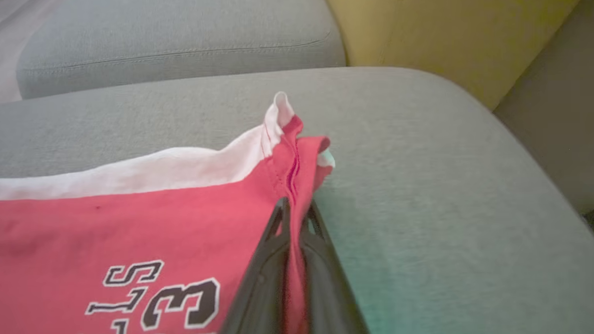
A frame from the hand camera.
* **depth to the point at (282, 81):** 28.0 cm.
* **depth reading for the point at (127, 44):** 38.2 cm.
* **depth of the point at (64, 157):** 19.8 cm.
* **the point at (297, 0) depth from viewpoint:** 46.4 cm.
* **the point at (136, 223) distance to camera:** 14.7 cm.
* **the point at (356, 31) distance from lens:** 44.1 cm.
* **the point at (103, 33) camera range:** 39.3 cm.
